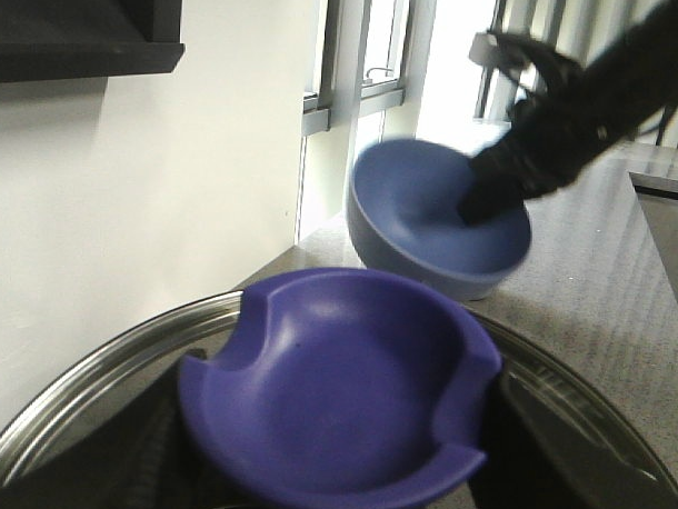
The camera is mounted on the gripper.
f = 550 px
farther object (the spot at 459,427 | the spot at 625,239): the spot at 625,239
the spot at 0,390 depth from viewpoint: 42.8 centimeters
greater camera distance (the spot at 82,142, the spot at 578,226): the spot at 578,226
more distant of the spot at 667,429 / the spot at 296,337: the spot at 667,429
